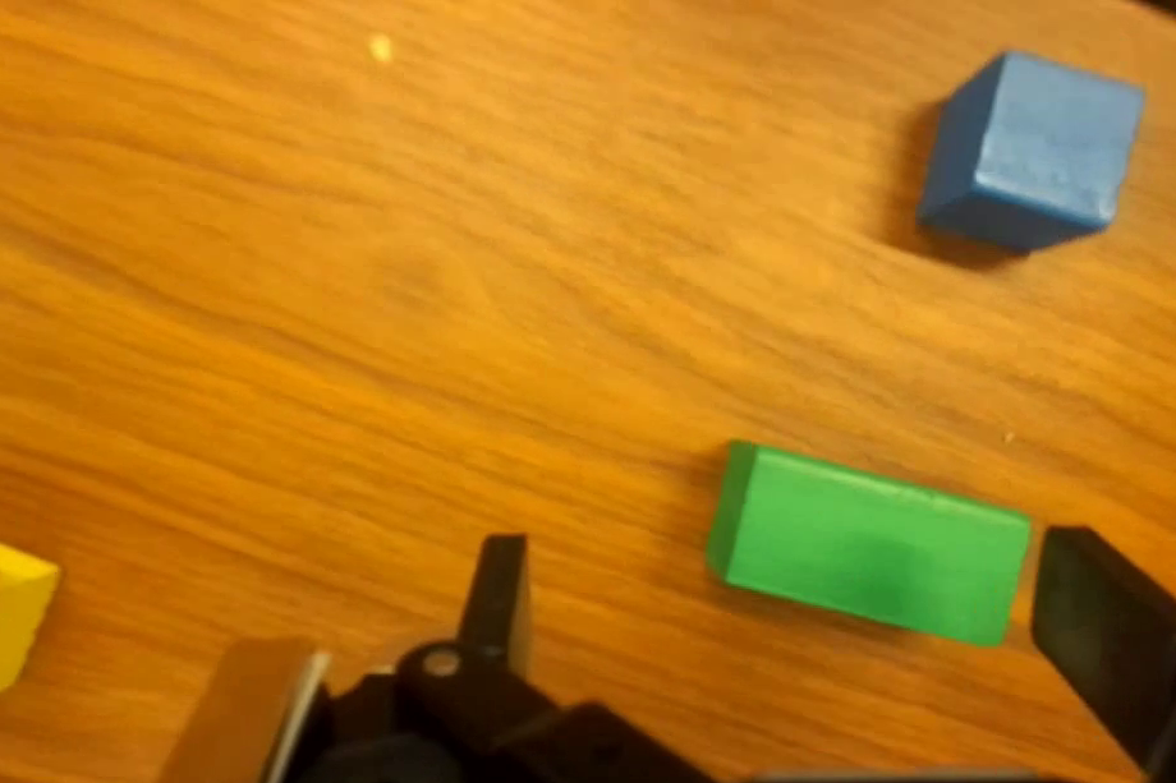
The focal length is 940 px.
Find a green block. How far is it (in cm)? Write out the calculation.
Position in the image: (848, 540)
Endpoints: (850, 611), (883, 478)
Size in the image = sqrt((883 - 850)^2 + (611 - 478)^2) = 137 px
True size ≈ 3.0 cm
Distance = focal length * true size / size in the image = 940 * 3.0 / 137 = 20.6 cm
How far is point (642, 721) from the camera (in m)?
0.24
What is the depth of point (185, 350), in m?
0.22
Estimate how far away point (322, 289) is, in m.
0.23
